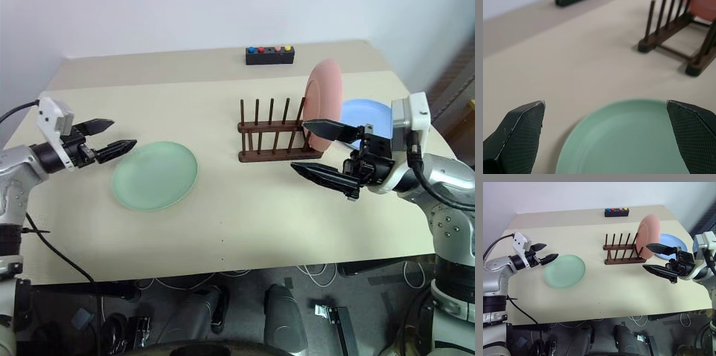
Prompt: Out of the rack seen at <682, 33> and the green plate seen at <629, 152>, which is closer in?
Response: the green plate

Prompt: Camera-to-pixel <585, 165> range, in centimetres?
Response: 19.1 cm

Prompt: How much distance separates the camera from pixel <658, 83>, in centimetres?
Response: 29.2 cm

